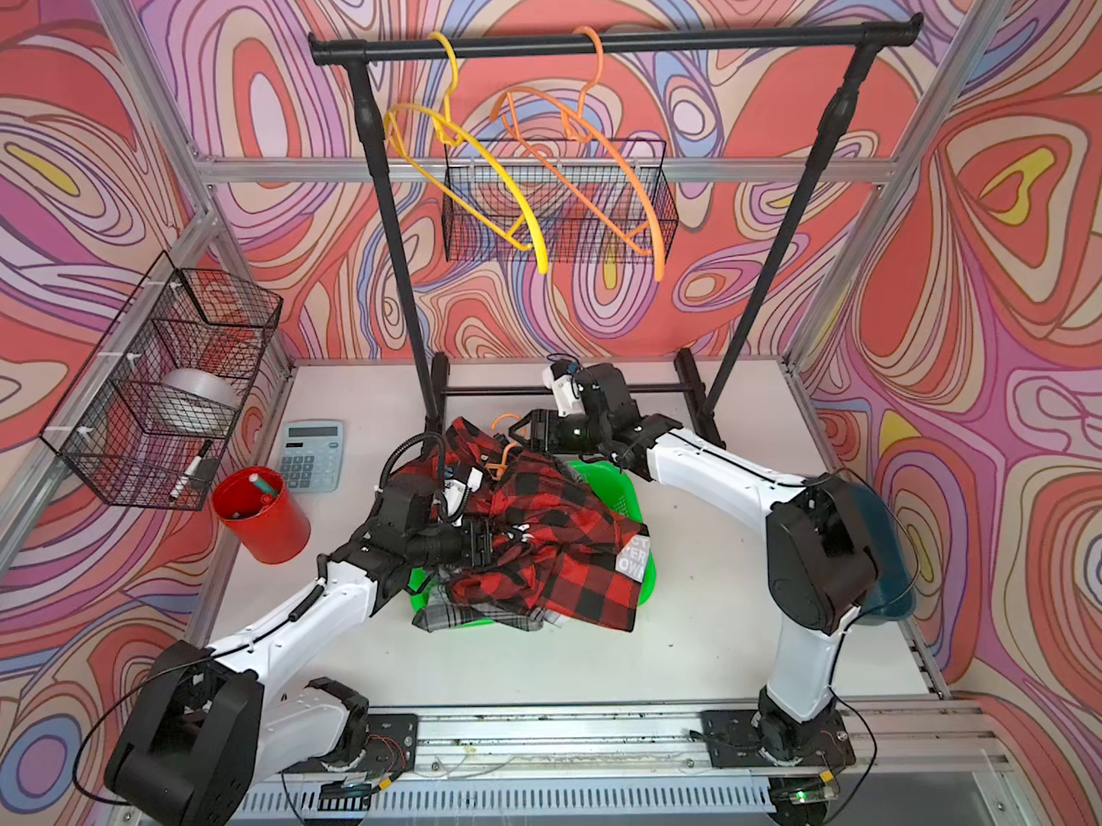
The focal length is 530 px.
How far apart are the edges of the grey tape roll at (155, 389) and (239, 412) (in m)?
0.102
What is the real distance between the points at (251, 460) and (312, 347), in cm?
29.3
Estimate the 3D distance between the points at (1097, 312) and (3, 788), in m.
1.320
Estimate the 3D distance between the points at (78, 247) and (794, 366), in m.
1.358
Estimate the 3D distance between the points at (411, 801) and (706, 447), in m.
0.606
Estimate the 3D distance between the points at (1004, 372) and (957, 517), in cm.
22.5
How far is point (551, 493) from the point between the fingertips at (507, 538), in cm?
9.6
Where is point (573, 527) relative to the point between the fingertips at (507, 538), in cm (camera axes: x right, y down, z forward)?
9.6, -2.7, -4.0
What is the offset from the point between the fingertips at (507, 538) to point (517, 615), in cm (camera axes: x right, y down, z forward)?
1.5, 8.5, -8.5
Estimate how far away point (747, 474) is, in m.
0.562
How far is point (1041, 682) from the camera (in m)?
0.683
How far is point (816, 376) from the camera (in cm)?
119.7
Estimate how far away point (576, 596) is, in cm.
74.8
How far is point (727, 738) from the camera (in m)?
0.748
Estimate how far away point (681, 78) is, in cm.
83.5
